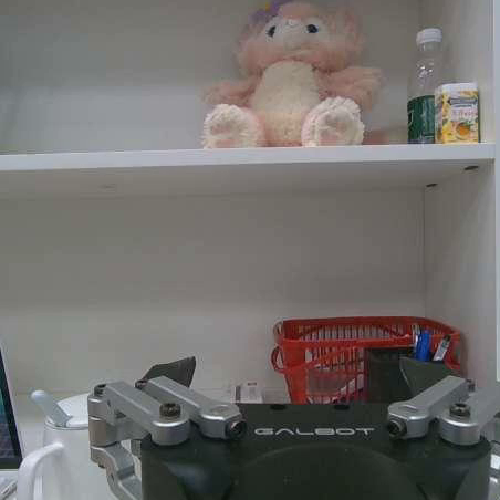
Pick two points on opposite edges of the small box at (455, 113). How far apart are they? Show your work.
Real size ≈ 4.8 cm
Endpoints: (436, 114), (478, 112)
Apparent size = sqrt((478 - 436)^2 + (114 - 112)^2) = 42 px
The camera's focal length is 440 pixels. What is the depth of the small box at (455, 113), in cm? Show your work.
Depth = focal length * real size / apparent size = 440 * 4.8 / 42 = 50.3 cm
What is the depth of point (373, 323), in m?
0.72
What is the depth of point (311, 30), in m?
0.61
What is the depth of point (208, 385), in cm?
73.0
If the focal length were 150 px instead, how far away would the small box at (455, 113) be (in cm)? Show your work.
Depth = focal length * real size / apparent size = 150 * 4.8 / 42 = 17.1 cm
